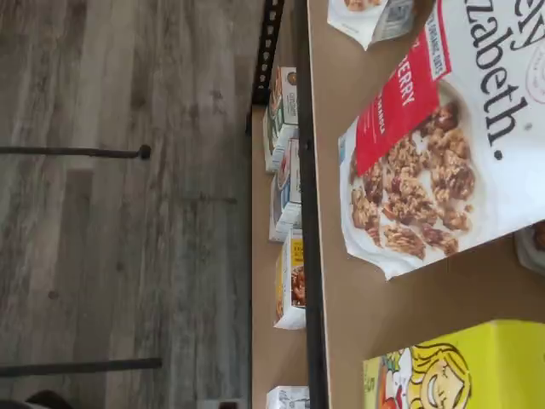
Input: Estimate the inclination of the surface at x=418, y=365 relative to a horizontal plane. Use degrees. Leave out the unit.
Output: 85
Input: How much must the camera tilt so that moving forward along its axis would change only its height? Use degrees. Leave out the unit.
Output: 24
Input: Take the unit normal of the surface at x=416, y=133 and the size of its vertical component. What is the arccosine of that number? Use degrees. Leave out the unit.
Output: 75
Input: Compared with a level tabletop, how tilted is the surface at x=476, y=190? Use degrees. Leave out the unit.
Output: 79
